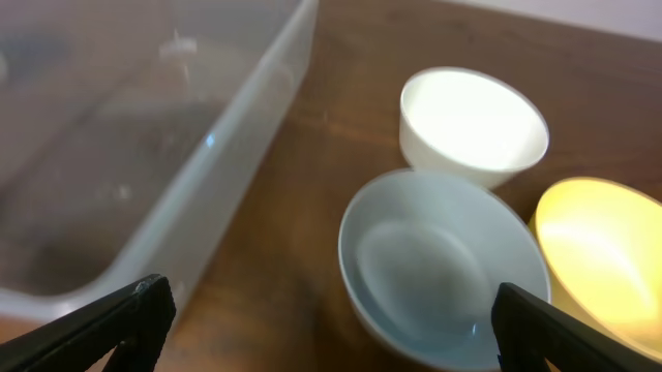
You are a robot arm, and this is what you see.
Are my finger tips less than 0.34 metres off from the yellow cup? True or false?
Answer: true
